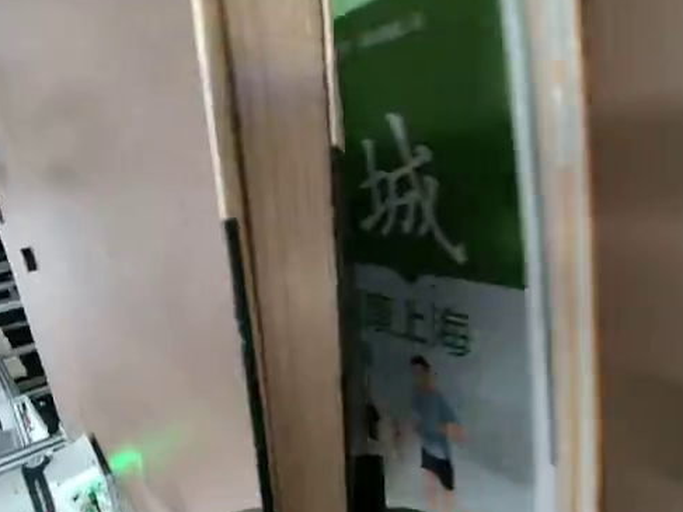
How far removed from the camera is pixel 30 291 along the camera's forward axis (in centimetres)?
147.7

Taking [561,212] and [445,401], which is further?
[445,401]

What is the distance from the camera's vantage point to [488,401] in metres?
0.176

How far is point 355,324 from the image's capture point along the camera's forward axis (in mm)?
230

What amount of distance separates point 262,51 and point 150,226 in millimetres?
501

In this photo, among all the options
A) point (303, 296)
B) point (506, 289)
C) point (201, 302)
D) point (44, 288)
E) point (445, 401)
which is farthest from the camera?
point (44, 288)

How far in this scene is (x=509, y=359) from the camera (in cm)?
16.5

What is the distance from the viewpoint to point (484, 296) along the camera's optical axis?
166 millimetres

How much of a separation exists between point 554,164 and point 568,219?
0.020 m

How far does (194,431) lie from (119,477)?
636mm

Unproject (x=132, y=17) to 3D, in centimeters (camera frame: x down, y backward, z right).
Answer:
(-19.2, -45.6, -16.8)

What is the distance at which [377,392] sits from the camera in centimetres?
22.8

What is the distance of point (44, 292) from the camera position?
1.288 metres

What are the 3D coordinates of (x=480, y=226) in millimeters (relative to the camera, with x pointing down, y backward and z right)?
(-9, -161, 42)

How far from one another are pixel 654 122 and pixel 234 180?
0.131m

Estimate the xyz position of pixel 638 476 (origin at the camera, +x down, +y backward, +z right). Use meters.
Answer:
(0.077, -0.179, 0.104)

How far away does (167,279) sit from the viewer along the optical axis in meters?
0.545

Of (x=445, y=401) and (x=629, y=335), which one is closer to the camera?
(x=629, y=335)

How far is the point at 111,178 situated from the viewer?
61.2 centimetres

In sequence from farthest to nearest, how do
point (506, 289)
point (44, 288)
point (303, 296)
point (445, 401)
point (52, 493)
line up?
point (44, 288)
point (52, 493)
point (445, 401)
point (506, 289)
point (303, 296)

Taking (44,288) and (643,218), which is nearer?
(643,218)

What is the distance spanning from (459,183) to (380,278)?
57mm

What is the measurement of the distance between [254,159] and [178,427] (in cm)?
63.3
